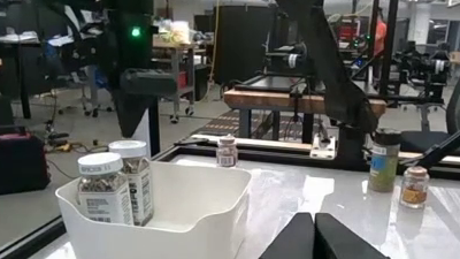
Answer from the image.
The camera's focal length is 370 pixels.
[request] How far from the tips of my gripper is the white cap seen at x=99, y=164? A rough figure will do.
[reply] ~335 mm
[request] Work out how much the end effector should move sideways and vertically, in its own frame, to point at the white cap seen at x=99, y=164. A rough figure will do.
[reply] 198 mm to the left and 72 mm down
